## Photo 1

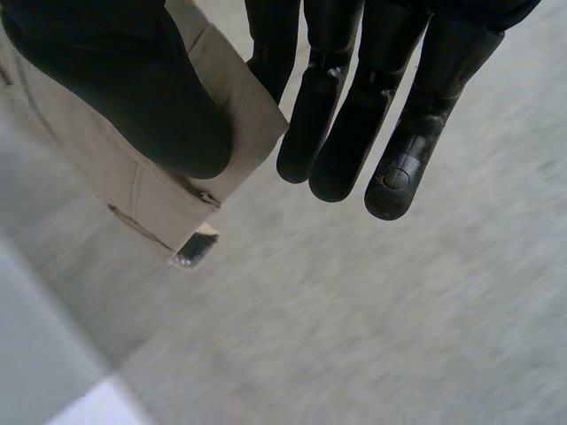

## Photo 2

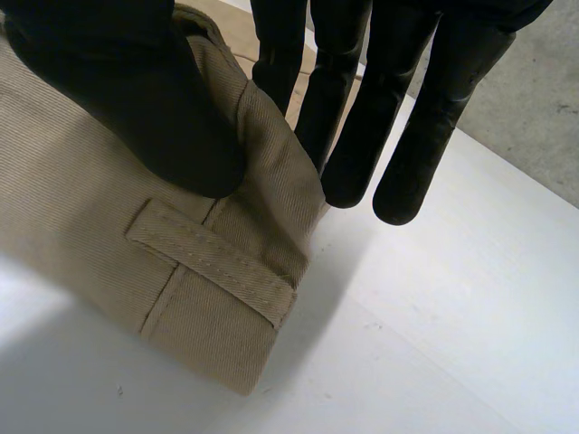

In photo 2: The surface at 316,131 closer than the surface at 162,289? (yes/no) no
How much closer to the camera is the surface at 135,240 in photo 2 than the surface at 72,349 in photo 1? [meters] 0.462 meters
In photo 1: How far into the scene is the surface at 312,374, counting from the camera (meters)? 0.602 meters
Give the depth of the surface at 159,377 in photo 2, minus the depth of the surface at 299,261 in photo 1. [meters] -0.513 meters
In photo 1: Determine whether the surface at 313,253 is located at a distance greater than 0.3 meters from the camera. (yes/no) yes
